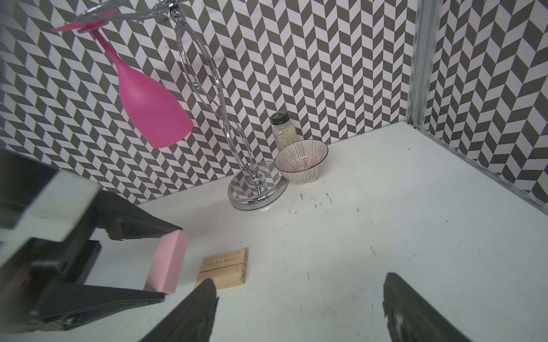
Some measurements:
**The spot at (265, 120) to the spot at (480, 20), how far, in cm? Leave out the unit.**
44.7

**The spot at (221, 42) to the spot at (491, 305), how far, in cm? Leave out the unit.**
56.8

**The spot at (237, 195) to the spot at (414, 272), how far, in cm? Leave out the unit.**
33.7

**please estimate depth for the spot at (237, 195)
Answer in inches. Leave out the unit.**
16.6

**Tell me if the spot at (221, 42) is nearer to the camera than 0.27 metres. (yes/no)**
No

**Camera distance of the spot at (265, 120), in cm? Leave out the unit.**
49.9

